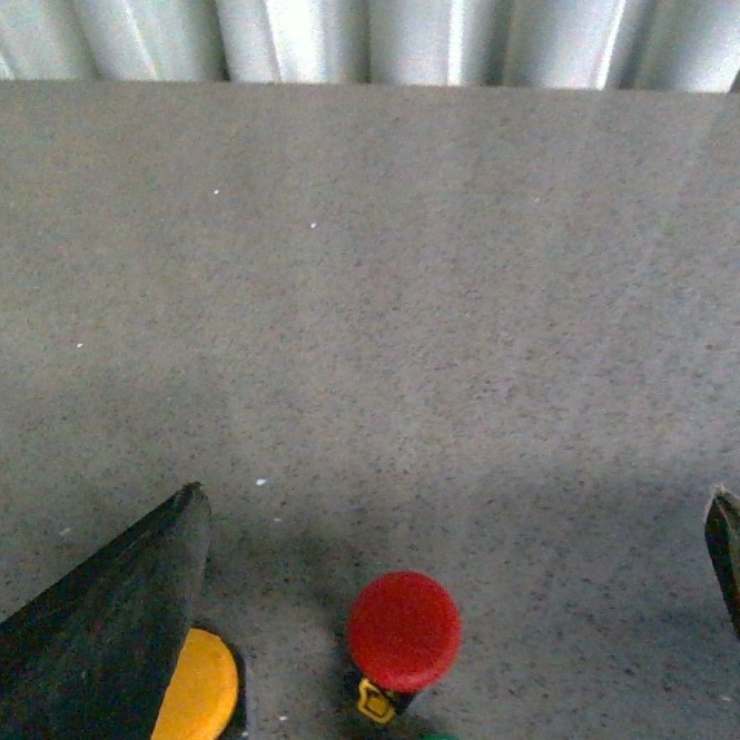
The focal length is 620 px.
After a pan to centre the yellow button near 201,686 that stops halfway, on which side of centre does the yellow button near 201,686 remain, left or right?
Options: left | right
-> left
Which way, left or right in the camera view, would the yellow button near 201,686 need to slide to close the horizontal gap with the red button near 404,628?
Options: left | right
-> right
